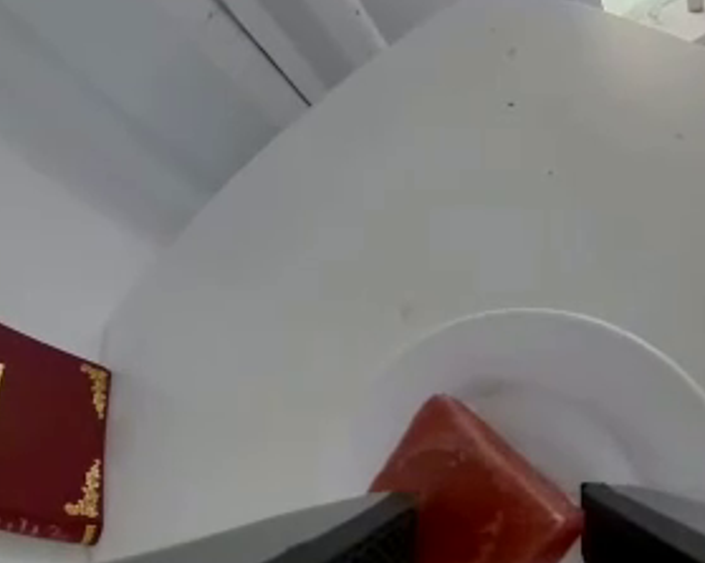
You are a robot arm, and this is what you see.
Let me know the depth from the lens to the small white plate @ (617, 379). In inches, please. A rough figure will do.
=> 4 inches
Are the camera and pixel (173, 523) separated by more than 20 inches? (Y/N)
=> N
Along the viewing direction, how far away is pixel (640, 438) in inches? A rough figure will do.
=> 3 inches
